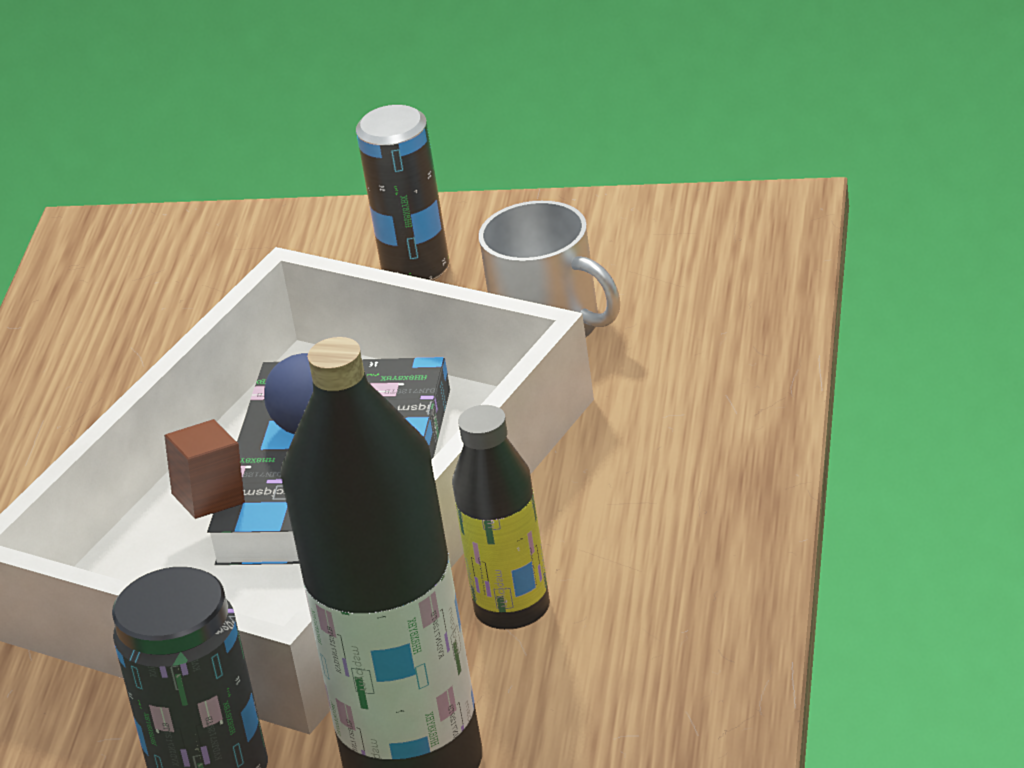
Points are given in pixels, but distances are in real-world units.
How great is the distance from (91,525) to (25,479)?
109 millimetres

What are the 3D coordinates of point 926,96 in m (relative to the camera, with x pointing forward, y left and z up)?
(4.286, -0.569, 0.395)

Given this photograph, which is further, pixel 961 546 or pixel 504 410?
pixel 961 546

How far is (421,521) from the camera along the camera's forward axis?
1.804 m

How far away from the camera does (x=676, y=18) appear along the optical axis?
14.935 ft

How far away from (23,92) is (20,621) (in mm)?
2649

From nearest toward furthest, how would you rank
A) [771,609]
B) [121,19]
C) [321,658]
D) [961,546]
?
[321,658]
[771,609]
[961,546]
[121,19]

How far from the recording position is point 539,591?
6.662 feet

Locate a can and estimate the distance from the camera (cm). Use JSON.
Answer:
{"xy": [403, 192], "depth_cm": 232.7}

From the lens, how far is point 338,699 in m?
1.880

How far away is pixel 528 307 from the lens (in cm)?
220.3

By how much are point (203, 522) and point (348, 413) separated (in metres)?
0.423

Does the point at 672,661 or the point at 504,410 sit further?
the point at 504,410

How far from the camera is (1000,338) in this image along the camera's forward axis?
380.5 cm

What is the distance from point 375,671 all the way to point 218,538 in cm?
29.8

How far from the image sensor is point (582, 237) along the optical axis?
2258 millimetres

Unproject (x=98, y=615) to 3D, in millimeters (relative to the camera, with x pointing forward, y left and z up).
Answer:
(2019, 267, -150)

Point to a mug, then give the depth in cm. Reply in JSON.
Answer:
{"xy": [546, 260], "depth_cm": 224.2}

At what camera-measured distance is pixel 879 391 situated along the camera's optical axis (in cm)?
374.8
